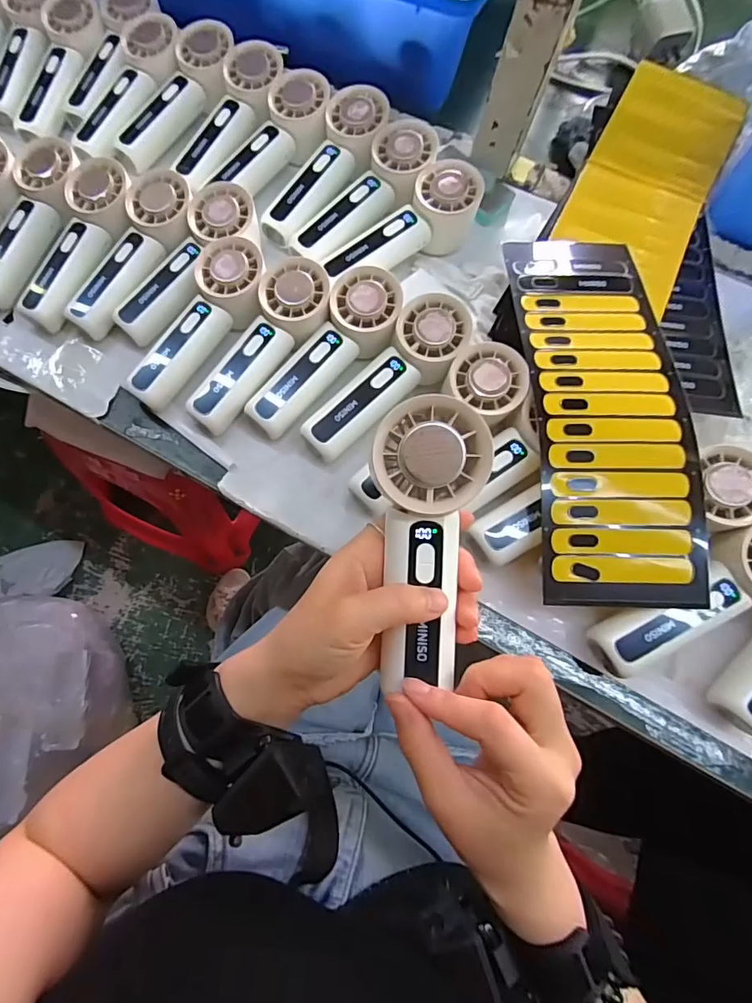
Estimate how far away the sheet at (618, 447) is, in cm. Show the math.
Endpoints: (588, 242), (629, 607)
True size ≈ 27.4 cm
Size in pixels = √((629 − 588)² + (607 − 242)²) = 367 px
Focal length ≈ 490 px
Distance from the camera = focal length × true size / size in pixels = 490 × 27.4 / 367 = 36.6 cm
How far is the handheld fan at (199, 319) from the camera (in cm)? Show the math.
Endpoints: (252, 242), (153, 411)
True size ≈ 16.4 cm
Size in pixels = √((252 − 153)² + (411 − 242)²) = 196 px
Distance from the camera = focal length × true size / size in pixels = 490 × 16.4 / 196 = 41.0 cm
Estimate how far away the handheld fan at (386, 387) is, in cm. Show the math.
Endpoints: (459, 300), (322, 459)
True size ≈ 16.6 cm
Size in pixels = √((459 − 322)² + (459 − 300)²) = 210 px
Distance from the camera = focal length × true size / size in pixels = 490 × 16.6 / 210 = 38.7 cm
